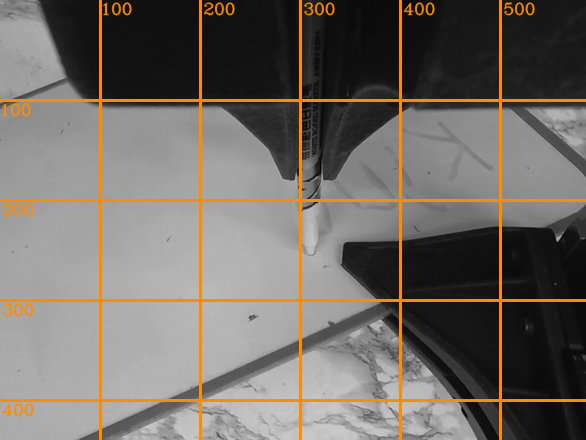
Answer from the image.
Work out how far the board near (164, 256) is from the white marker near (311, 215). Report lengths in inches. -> 3.5 in
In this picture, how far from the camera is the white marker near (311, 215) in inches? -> 6.2 in
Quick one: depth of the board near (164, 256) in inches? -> 7.7 in
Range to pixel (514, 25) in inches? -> 1.2 in
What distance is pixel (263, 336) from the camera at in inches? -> 6.5 in
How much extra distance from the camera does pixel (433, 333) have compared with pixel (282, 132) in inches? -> 1.6 in
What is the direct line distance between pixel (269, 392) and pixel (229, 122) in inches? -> 10.9 in
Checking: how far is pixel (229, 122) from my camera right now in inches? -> 9.4 in
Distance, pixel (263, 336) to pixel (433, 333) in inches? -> 2.9 in
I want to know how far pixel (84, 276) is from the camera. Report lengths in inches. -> 7.7 in
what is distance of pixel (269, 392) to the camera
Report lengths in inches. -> 14.5 in
